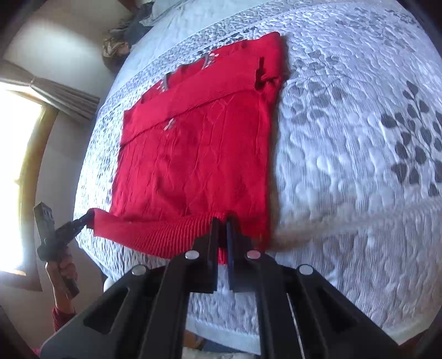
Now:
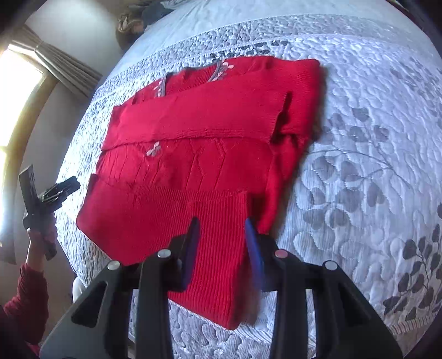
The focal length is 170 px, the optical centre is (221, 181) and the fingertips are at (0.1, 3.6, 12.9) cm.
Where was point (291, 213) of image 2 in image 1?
[281, 123]
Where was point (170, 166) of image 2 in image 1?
[185, 130]
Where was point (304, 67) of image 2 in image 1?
[269, 39]
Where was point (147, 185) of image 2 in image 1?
[169, 149]
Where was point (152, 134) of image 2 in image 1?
[165, 115]
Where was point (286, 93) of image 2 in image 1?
[259, 57]
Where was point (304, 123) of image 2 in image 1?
[276, 69]
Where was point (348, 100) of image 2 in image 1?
[305, 50]
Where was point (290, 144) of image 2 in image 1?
[269, 85]
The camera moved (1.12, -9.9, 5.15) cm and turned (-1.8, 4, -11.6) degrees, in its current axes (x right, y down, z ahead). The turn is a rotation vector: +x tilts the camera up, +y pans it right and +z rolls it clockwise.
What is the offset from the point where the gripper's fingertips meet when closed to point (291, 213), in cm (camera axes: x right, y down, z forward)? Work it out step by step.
Match in image 1: (281, 123)
Lens distortion: too large to triangulate
Depth ≈ 15.5 cm
Right of the camera ≈ 6.8 cm
Down from the camera ≈ 3.2 cm
From the fingertips = (right, down, depth) - fingertips = (6.8, 3.2, 15.5) - (0.1, 3.6, 12.9) = (6.7, -0.4, 2.6) cm
If I closed now, would that point be between the fingertips? no
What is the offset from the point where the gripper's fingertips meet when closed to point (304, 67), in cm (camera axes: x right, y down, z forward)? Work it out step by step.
Match in image 1: (269, 39)
Lens distortion: too large to triangulate
Depth ≈ 18.2 cm
Right of the camera ≈ 11.9 cm
Down from the camera ≈ -16.4 cm
From the fingertips = (right, down, depth) - fingertips = (11.9, -16.4, 18.2) - (0.1, 3.6, 12.9) = (11.8, -20.0, 5.3) cm
If I closed now, would that point be between the fingertips? no
